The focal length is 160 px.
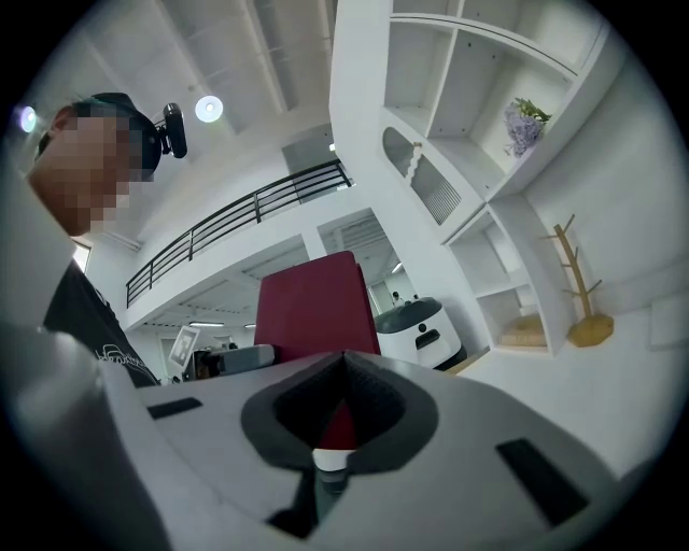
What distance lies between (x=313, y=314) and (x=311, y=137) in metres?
4.17

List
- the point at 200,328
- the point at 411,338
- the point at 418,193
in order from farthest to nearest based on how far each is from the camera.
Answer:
1. the point at 200,328
2. the point at 411,338
3. the point at 418,193

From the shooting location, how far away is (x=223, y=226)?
2413 millimetres

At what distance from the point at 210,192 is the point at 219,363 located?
13.904 feet

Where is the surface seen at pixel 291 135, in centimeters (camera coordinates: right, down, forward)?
(-116.4, -302.5, 280.1)

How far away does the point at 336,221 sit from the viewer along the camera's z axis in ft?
6.76

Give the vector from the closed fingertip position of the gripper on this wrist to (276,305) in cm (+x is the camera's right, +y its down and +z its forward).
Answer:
(-8.8, -1.0, 10.6)

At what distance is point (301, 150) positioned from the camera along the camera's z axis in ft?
10.03

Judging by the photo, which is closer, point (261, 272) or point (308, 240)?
point (308, 240)

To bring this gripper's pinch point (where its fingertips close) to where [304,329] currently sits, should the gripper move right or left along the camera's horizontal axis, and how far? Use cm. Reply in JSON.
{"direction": "left", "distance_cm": 4.1}

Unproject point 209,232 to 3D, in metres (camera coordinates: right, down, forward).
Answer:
(-2.473, -0.751, 2.421)

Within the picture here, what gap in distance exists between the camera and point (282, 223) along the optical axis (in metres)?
2.07

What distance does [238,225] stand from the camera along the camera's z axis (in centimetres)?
237.6

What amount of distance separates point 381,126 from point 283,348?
96.5 cm

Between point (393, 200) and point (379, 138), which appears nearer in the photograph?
point (379, 138)

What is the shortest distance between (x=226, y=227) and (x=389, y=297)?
4906 millimetres

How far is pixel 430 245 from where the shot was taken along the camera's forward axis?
1.14 meters

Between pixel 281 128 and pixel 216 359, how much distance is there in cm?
429.2

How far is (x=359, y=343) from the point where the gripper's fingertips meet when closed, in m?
0.06

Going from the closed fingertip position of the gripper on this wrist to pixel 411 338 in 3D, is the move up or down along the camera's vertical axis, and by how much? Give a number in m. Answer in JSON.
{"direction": "down", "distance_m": 0.326}

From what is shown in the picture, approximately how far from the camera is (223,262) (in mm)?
2014

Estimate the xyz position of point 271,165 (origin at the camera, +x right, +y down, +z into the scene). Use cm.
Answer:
(-151.0, -225.7, 283.4)

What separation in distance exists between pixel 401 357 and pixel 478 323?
1.837 ft

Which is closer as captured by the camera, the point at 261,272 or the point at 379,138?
the point at 379,138

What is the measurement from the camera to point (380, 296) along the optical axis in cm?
540.5

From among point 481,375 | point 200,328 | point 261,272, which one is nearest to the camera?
point 481,375

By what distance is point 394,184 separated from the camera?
4.120 feet
